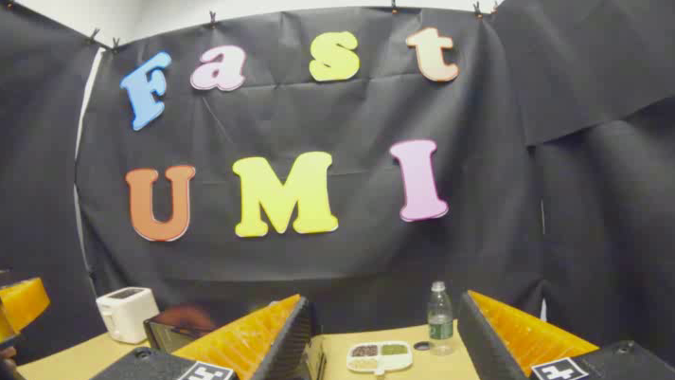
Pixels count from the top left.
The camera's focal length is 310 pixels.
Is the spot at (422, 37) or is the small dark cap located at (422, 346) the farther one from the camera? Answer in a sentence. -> As for the spot at (422, 37) and the small dark cap located at (422, 346), the farther away is the spot at (422, 37).
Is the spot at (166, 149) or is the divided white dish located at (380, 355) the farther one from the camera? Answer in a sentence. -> As for the spot at (166, 149) and the divided white dish located at (380, 355), the farther away is the spot at (166, 149).
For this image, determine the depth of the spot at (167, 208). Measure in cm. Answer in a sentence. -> The range from the camera to the spot at (167, 208) is 98.6 cm.
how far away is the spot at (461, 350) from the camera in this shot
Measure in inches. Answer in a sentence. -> The distance between the lens and the spot at (461, 350) is 24.0 in.
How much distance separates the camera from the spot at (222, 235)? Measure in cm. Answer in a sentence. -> From the lens, the spot at (222, 235) is about 97.8 cm away.
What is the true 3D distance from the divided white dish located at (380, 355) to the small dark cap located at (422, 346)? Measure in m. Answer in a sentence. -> The Euclidean distance from the divided white dish located at (380, 355) to the small dark cap located at (422, 346) measures 0.123 m.
